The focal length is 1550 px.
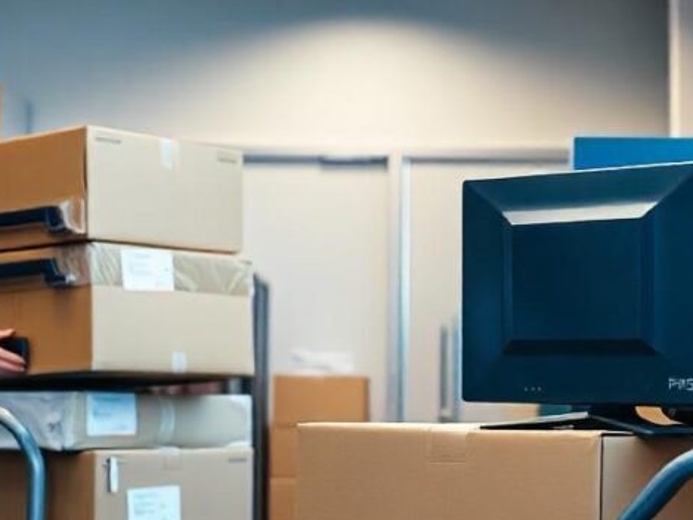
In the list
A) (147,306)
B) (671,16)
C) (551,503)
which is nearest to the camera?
(551,503)

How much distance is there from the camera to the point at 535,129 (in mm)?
7133

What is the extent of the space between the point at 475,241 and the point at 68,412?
1504 millimetres

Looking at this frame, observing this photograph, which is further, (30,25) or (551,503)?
(30,25)

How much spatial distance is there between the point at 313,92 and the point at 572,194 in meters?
5.37

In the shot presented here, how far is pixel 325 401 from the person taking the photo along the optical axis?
675 centimetres

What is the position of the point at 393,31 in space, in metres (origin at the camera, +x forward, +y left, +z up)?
(7.25, -0.22, 1.07)

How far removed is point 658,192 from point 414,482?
49cm

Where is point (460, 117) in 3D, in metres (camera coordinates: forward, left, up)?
(7.20, -0.53, 0.66)

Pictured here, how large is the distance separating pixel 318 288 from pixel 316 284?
2cm

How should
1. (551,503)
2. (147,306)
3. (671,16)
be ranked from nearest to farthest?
(551,503), (147,306), (671,16)

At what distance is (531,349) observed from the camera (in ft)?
6.49

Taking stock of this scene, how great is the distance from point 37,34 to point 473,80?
2.03 m

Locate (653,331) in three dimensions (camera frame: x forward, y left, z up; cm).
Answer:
(184, -37, -9)

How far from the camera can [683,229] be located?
5.98ft

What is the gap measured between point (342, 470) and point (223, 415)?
1.56m

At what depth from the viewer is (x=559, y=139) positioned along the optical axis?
280 inches

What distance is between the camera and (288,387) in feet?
22.2

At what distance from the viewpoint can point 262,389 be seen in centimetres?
687

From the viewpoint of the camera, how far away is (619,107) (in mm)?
7077

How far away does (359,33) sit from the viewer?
23.8ft

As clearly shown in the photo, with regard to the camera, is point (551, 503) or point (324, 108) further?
point (324, 108)
